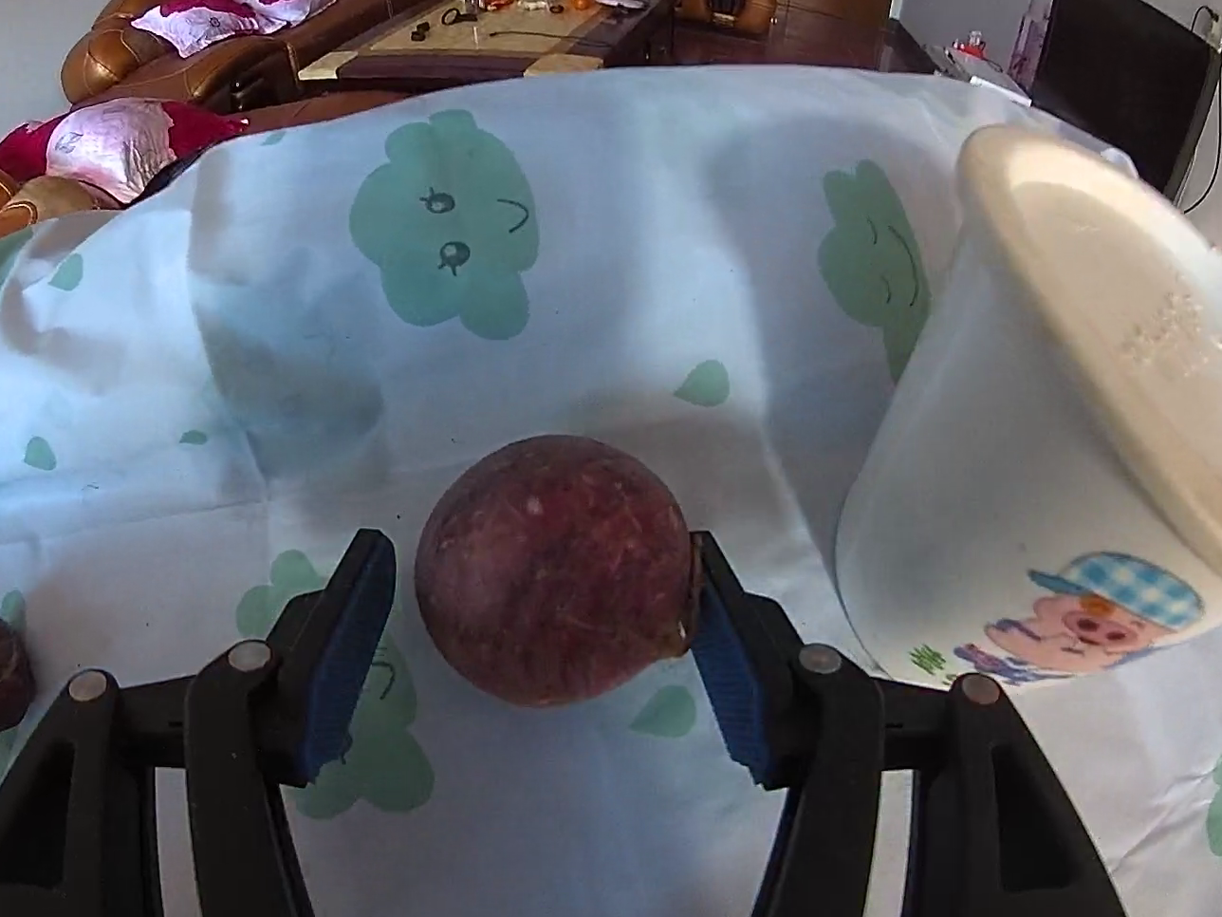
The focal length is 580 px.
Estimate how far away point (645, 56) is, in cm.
149.7
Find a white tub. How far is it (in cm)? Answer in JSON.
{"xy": [1027, 460], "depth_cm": 5.4}
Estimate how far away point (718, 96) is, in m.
0.153
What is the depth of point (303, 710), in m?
0.066
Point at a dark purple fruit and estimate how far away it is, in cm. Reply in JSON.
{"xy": [553, 584], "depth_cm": 8.9}
